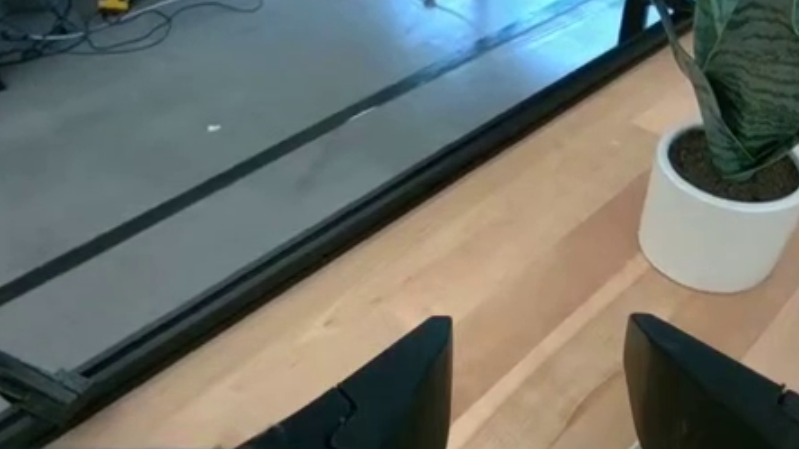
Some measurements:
The TCP must translate sideways to align with the green plant at (725, 210), by 0.12 meters to the right.
The remaining forward travel before the fingers are even with the green plant at (725, 210) is 0.22 meters.
